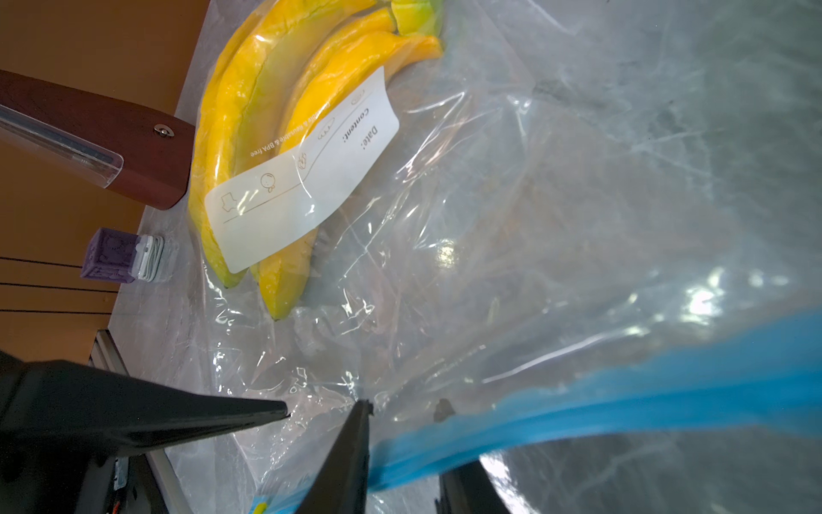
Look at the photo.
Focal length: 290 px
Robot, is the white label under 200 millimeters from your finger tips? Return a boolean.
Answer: True
